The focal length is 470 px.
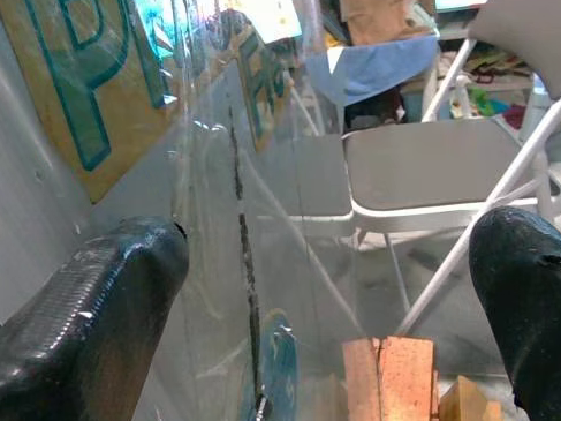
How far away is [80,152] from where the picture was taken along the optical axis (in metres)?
0.10

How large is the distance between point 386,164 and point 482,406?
473 mm

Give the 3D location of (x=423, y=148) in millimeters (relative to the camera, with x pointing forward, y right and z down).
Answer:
(905, 279, -121)

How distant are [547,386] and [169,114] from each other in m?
0.11

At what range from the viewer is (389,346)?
0.80m

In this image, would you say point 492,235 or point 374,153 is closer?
point 492,235

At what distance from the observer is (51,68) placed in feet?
0.29

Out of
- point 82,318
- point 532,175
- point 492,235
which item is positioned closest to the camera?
point 82,318

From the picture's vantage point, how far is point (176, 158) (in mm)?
129

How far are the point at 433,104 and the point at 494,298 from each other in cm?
98.6

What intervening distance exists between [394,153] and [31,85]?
2.850 feet

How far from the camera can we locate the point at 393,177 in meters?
0.85

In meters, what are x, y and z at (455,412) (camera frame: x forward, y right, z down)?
(0.791, 0.302, 0.348)

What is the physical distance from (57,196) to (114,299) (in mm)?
31

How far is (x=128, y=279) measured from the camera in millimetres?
75

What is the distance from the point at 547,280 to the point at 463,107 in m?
1.02

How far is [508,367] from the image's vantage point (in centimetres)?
8.0

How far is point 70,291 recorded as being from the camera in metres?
0.07

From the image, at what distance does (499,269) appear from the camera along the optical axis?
0.09 meters

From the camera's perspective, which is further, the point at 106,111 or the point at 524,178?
the point at 524,178

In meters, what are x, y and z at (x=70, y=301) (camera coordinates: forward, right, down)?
(0.066, -0.029, 0.013)

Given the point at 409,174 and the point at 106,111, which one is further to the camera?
the point at 409,174

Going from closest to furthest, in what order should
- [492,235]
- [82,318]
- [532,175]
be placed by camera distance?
[82,318] → [492,235] → [532,175]
